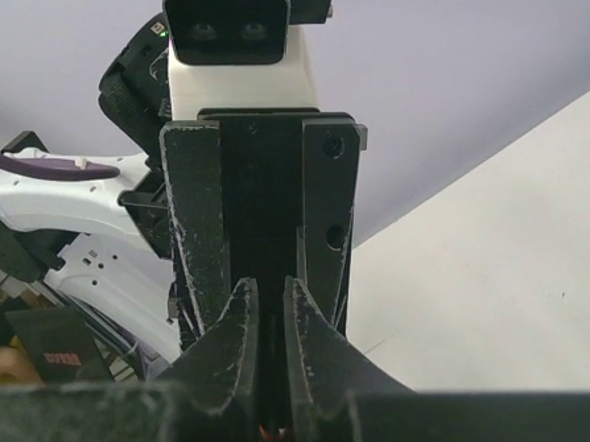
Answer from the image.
How far is the surface at (508,317) from me, looking through this camera (centimetres)? 56.4 cm
Tell me the distance between the camera and the surface at (44,202). Give it in centimetres. 41.1 cm
In terms of depth, which comes first from the camera: the surface at (21,54) or the surface at (170,69)? The surface at (170,69)
how far apart the surface at (21,54) and the surface at (555,108)
Give it in centimetres. 82.3 cm
Tell me how far into the scene the surface at (529,93) sits, measured from the camera. Give it in centimetres. 85.0 cm
what depth is the surface at (555,108) at
Give it in centimetres. 87.1 cm
What's the camera's distance to the surface at (262,122) (centimetres)? 19.4 cm
